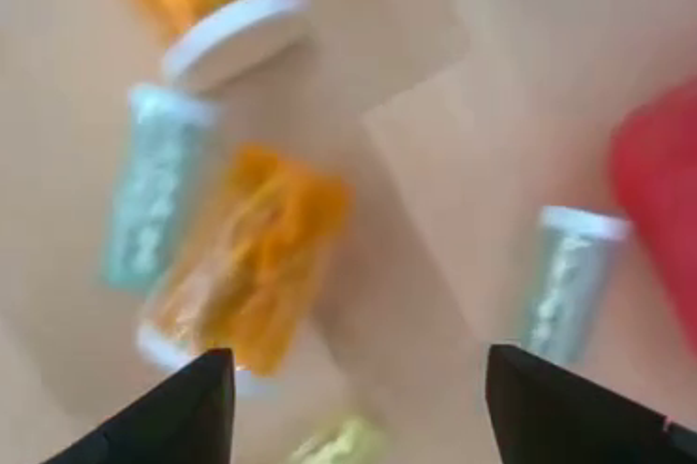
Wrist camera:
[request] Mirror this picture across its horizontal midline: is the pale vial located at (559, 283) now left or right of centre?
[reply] right
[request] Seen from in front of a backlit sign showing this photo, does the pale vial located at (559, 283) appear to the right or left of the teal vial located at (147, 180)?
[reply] right
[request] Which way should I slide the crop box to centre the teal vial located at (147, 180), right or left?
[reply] left
